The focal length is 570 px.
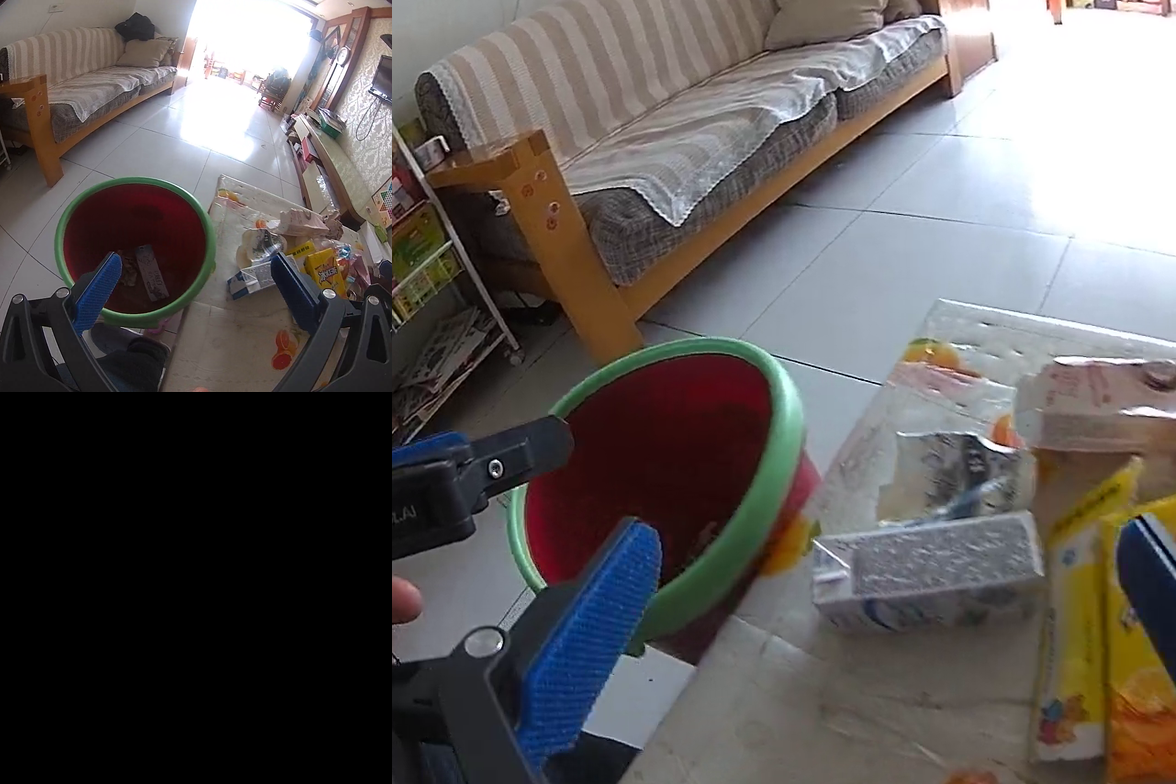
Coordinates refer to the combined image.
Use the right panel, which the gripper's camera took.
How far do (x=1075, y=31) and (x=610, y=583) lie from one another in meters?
3.934

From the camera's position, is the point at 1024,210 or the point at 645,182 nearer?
the point at 645,182

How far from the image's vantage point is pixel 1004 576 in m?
0.235

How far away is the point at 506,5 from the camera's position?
4.461 feet

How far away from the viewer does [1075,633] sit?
21.8 cm

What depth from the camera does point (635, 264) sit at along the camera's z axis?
44.55 inches

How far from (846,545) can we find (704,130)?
1.196 metres

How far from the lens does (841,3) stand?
1.714 metres

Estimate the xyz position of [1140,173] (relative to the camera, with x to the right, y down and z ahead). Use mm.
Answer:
(1028, -646, 1329)

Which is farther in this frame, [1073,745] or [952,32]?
[952,32]

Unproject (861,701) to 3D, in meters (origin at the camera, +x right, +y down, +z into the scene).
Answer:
(0.033, 0.162, 0.261)

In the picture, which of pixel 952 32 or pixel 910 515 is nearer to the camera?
pixel 910 515

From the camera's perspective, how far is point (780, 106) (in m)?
1.310

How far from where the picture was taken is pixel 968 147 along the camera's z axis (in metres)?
1.690

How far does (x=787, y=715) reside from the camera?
0.877 ft

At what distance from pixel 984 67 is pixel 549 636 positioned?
2.929 meters

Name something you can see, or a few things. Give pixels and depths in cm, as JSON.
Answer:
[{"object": "table", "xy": [803, 777], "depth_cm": 24.0}, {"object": "pink bag", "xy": [1143, 406], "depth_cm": 26.4}, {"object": "white-blue carton", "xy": [931, 576], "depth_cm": 24.8}]

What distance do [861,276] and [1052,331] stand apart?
0.938 meters
